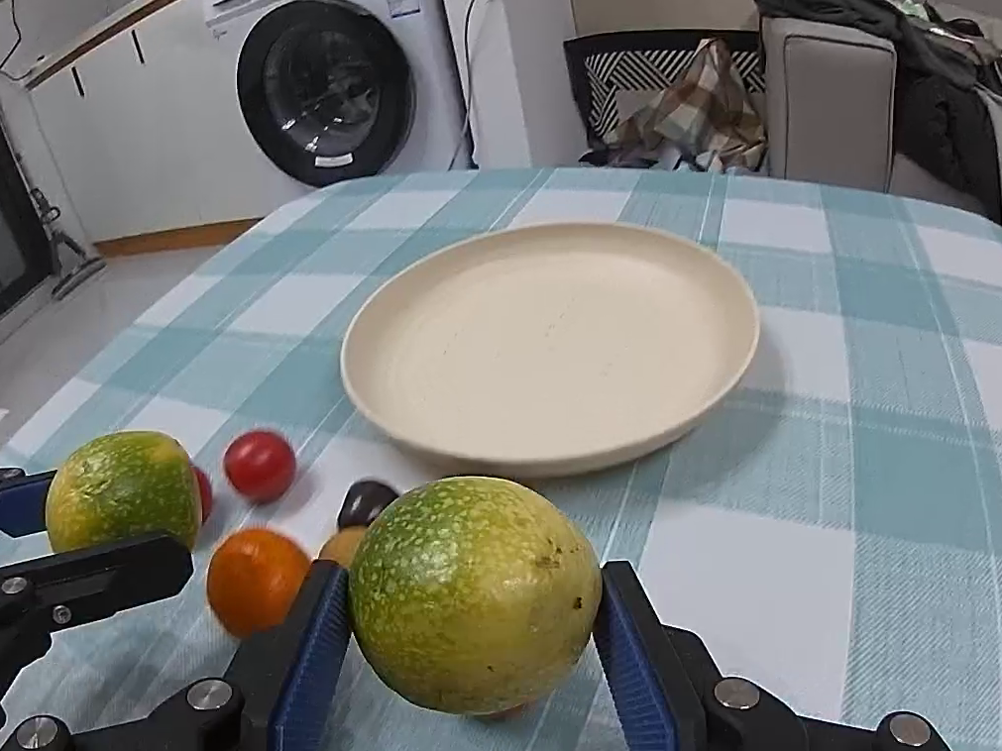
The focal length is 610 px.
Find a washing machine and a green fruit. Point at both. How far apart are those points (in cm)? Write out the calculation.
Washing machine: pixel (329, 28), depth ≈ 106.4 cm
Green fruit: pixel (472, 587), depth ≈ 9.4 cm
Offset in the image plane ≈ 93.2 cm
Depth offset = 106.4 − 9.4 = 97.0 cm
Straight-line distance = √(offset in the image plane² + depth offset²) = √(93.2² + 97.0²) = 134.5 cm
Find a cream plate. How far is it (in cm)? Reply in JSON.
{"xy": [549, 350], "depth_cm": 29.2}
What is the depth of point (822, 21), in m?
0.67
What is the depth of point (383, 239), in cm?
44.8
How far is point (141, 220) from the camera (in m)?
1.90
